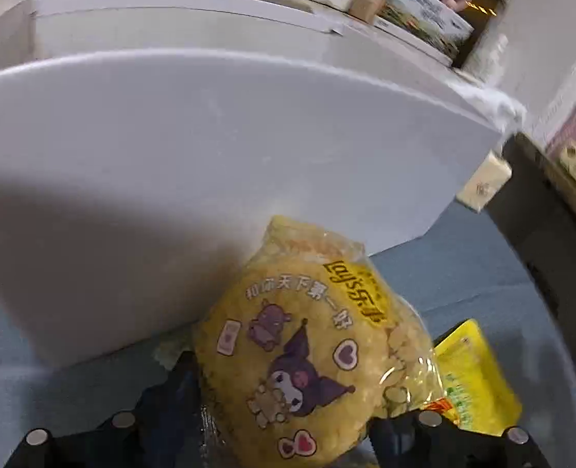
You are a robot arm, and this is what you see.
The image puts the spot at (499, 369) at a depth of 18.2 cm.
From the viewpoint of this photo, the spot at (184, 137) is 6.2 cm away.
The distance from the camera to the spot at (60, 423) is 8.5 cm.
